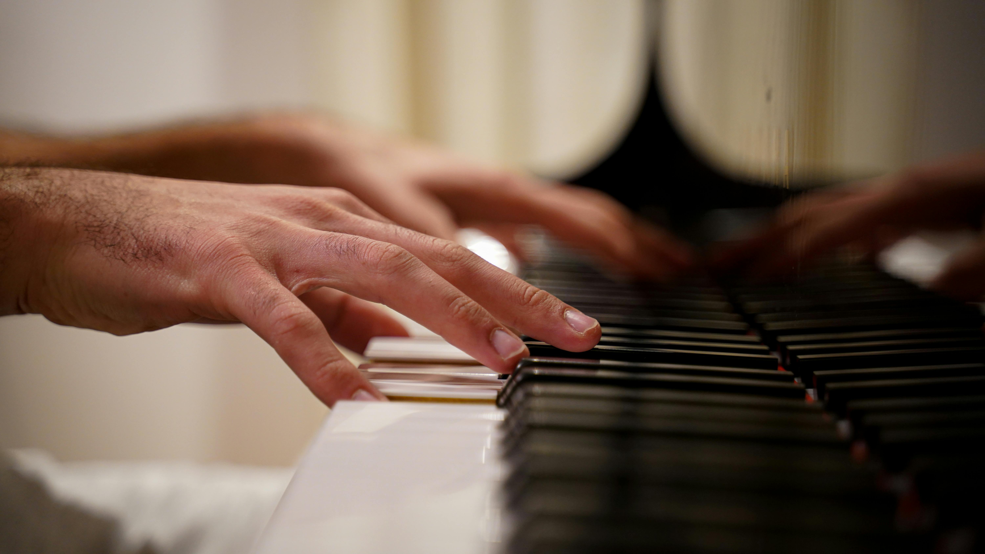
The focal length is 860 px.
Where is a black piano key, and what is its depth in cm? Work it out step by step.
Pixel: (672, 428)
Opposite edges: (512, 422), (843, 440)
Size in the image = sqrt((843 - 512)**2 + (440 - 422)**2) = 331 px
Physical size ~ 8.7 cm
Distance = focal length * physical size / size in the image = 860 * 8.7 / 331 = 22.6 cm
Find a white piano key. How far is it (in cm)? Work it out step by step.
Pixel: (415, 350)
Opposite edges: (366, 346), (478, 362)
Size in the image = sqrt((478 - 366)**2 + (362 - 346)**2) = 113 px
Physical size ~ 4.4 cm
Distance = focal length * physical size / size in the image = 860 * 4.4 / 113 = 33.5 cm
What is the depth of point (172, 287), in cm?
29.4
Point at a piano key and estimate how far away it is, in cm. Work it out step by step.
Pixel: (645, 382)
Opposite edges: (509, 379), (802, 388)
Size in the image = sqrt((802 - 509)**2 + (388 - 379)**2) = 293 px
Physical size ~ 8.8 cm
Distance = focal length * physical size / size in the image = 860 * 8.8 / 293 = 25.8 cm
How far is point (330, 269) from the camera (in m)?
0.295
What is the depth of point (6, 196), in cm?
30.8
